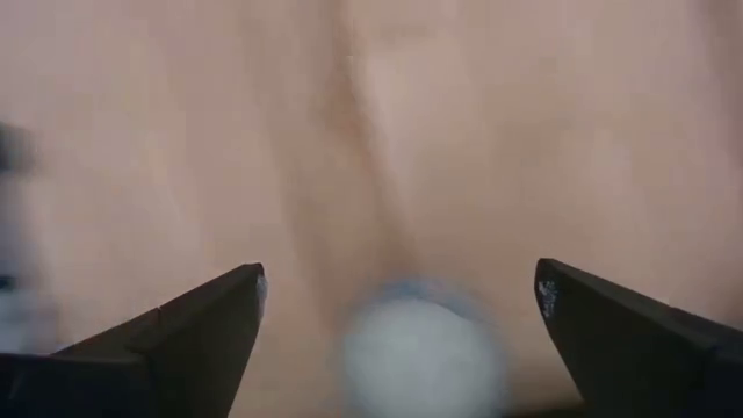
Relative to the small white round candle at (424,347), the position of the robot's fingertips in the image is higher.
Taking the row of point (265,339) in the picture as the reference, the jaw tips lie above it.
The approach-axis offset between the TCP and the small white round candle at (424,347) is 4 cm.
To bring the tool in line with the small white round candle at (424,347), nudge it right.
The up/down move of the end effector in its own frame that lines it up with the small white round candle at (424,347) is 6 cm down.
